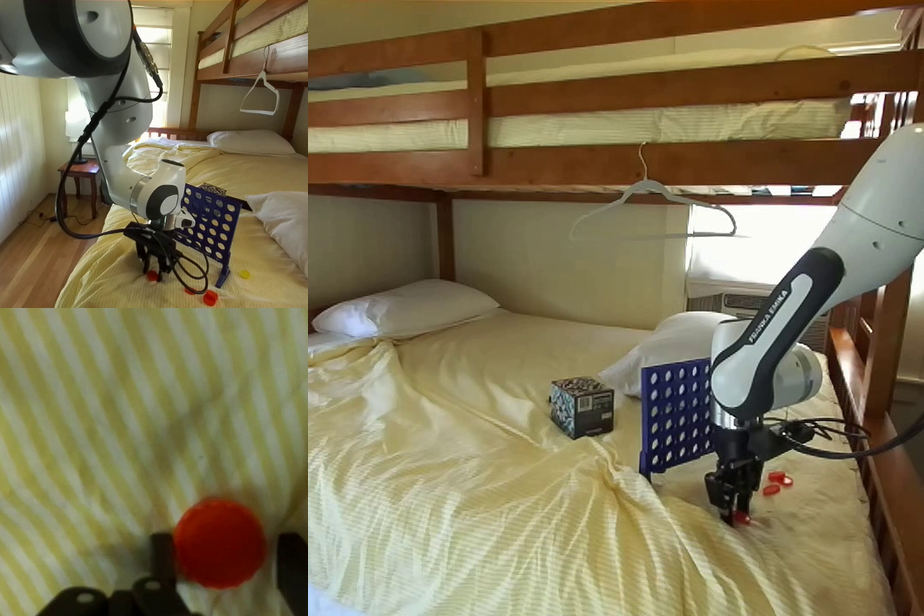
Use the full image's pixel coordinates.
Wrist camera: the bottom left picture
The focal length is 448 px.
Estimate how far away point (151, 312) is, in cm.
13.0
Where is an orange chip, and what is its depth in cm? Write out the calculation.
Location: (220, 543)
Opposite edges: (173, 544), (268, 544)
Apparent size = 268 − 173 = 95 px
Actual size ≈ 3.2 cm
Depth = focal length × actual size / apparent size = 448 × 3.2 / 95 = 15.1 cm
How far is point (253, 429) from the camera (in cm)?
14.0
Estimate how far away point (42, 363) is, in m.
0.133
